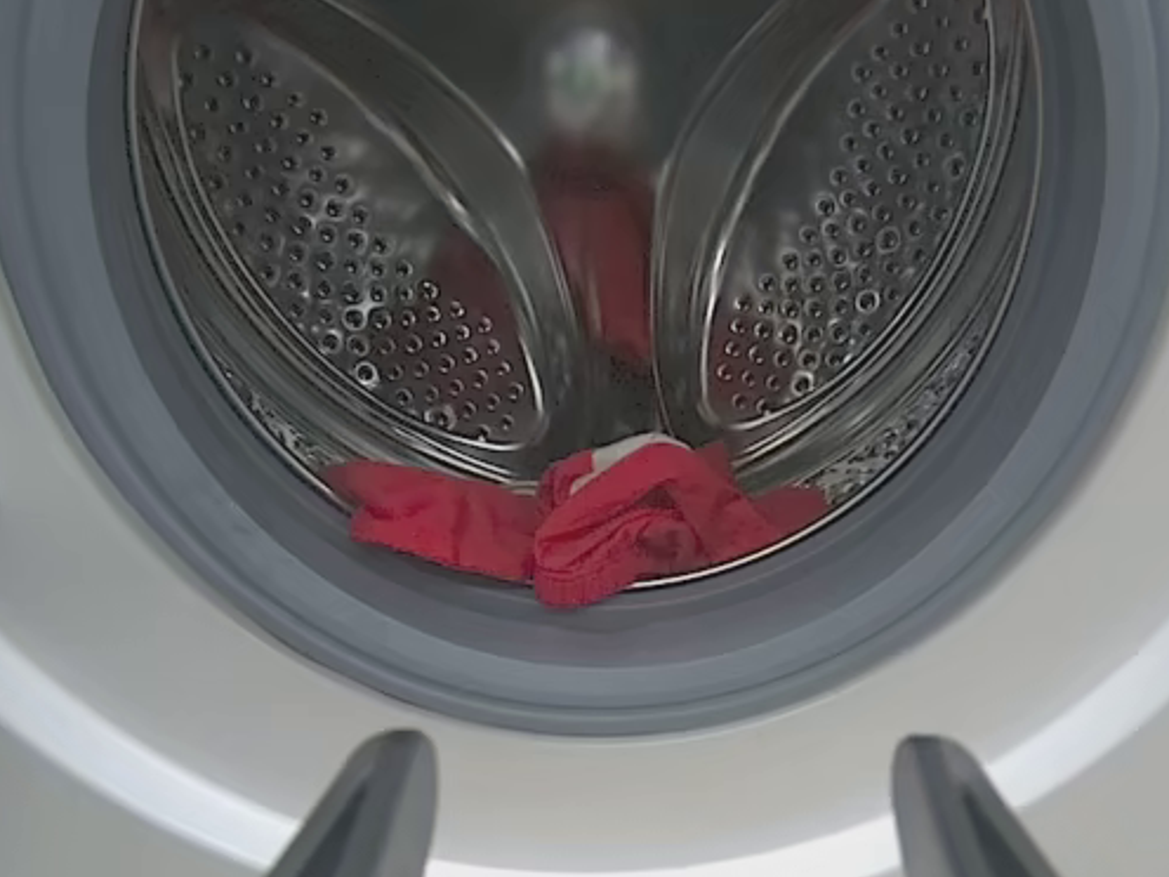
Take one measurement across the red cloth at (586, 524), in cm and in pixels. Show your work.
Real size ≈ 16.3 cm
Edges: (365, 543), (823, 504)
Size in the image = sqrt((823 - 365)^2 + (543 - 504)^2) = 460 px
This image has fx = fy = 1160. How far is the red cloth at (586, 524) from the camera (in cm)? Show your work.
Distance = focal length * real size / size in the image = 1160 * 16.3 / 460 = 41.1 cm
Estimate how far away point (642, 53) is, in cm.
58.0
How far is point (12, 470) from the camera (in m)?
0.325
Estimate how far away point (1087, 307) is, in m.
0.322
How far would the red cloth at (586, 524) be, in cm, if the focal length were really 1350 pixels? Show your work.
Distance = focal length * real size / size in the image = 1350 * 16.3 / 460 = 47.8 cm
